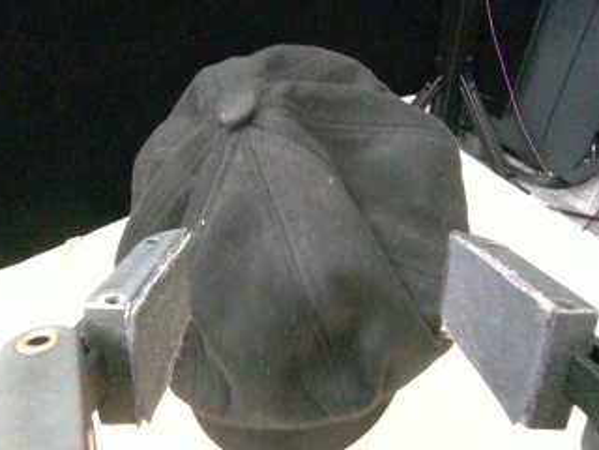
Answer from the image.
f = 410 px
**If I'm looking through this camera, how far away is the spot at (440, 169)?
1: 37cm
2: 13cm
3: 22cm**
3: 22cm

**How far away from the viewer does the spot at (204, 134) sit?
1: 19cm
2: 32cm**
1: 19cm

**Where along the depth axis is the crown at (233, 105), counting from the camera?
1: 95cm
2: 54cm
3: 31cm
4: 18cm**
4: 18cm

